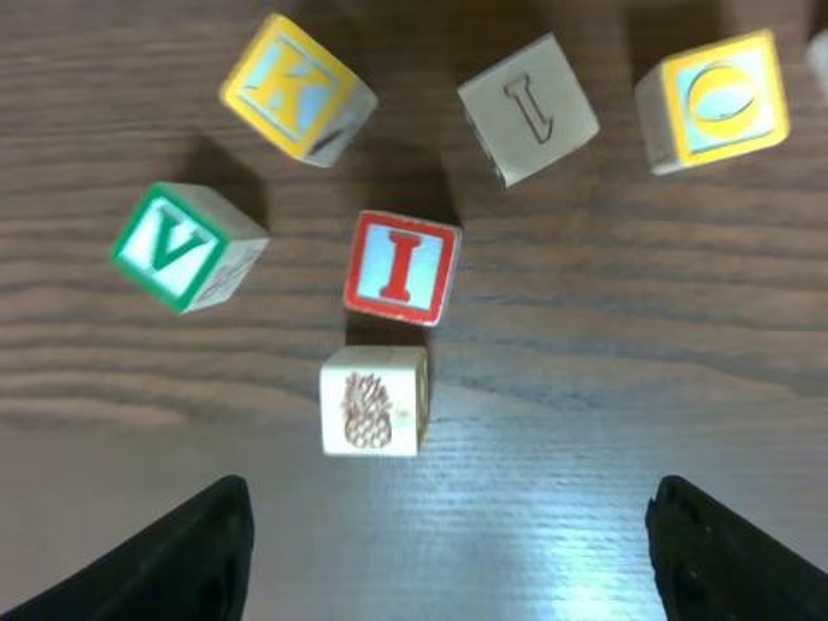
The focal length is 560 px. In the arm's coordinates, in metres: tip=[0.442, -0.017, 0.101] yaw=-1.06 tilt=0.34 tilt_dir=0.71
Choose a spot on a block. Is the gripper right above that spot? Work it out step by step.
Block: at (528, 109)
Where the gripper would land: (464, 367)
Offset right in the image ≈ 0.018 m
Offset up in the image ≈ 0.082 m
Image right, in the arm's axes = (cos(yaw), sin(yaw)) = (cos(-1.06), sin(-1.06)) = (0.489, -0.872)
Image up, in the arm's axes = (-sin(yaw), cos(yaw)) = (0.872, 0.489)
Move = offset right × image right + offset up × image up = 0.018 × (0.489, -0.872) + 0.082 × (0.872, 0.489) = (0.080, 0.024) m
Target = tip + move = (0.442, -0.017) + (0.080, 0.024) = (0.522, 0.007) m
Length of the move = √(0.080² + 0.024²) = 0.084 m
Lined up (within 0.02 m)? 0.084 ≥ 0.02, so no
